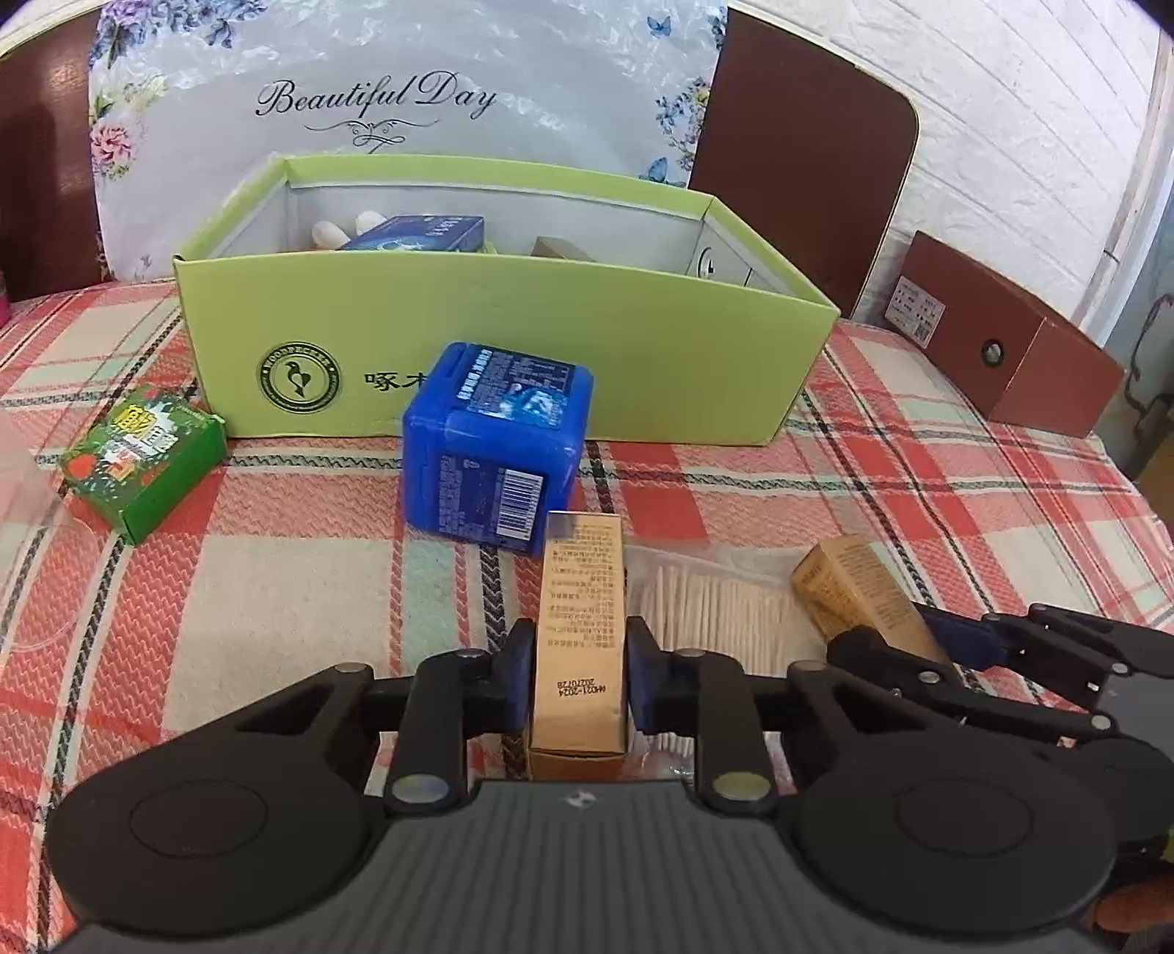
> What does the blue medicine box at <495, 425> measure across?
5.6cm
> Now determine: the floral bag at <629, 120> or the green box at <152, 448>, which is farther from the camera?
the floral bag
